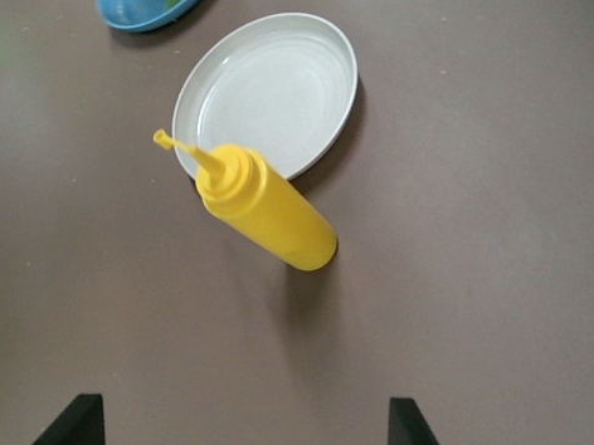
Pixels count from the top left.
**Q: how far are the fingertips from the bottle at (242, 190)? Answer in m. Round it.**
0.15

